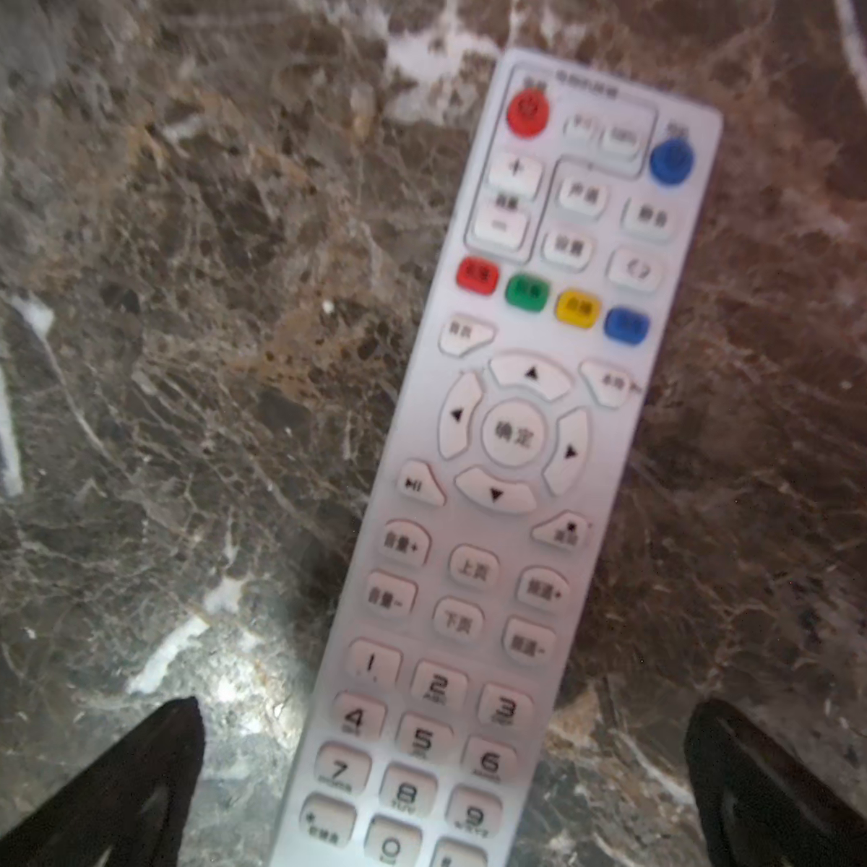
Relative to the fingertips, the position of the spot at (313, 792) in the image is lower.
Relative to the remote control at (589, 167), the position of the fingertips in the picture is lower.
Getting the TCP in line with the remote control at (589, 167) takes 33mm right and 91mm up.
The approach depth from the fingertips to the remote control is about 54mm.
